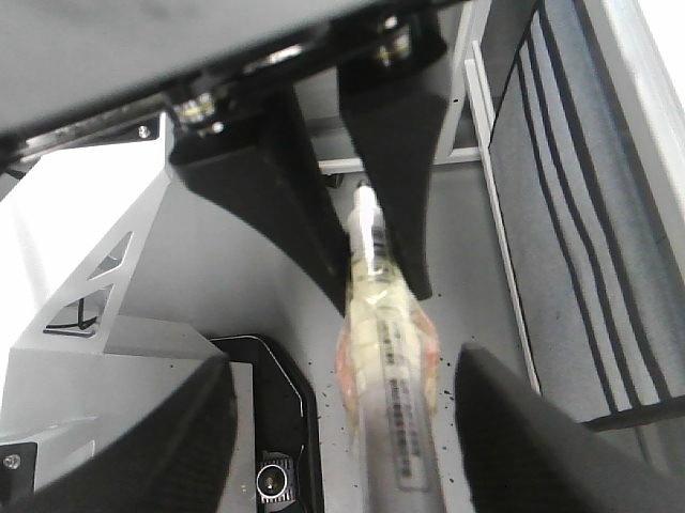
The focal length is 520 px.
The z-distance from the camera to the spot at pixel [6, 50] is 82 mm.
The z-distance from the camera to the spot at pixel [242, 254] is 1195 mm.
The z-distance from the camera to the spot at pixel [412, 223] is 125 mm.
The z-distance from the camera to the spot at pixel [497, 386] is 94 mm.
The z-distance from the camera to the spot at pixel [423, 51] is 92 mm.
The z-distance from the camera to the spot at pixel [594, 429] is 476 mm.
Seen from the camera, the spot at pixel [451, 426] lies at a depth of 1019 mm.
